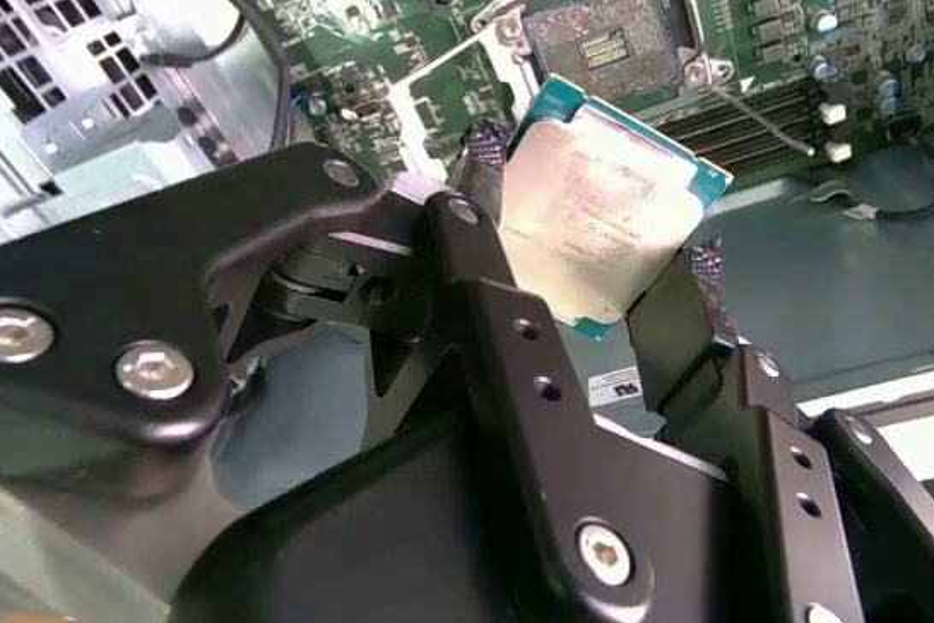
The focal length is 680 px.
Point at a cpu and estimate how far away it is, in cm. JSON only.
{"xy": [611, 206], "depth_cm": 14.3}
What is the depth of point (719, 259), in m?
0.151
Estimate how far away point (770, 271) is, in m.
0.290
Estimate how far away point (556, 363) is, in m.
0.084
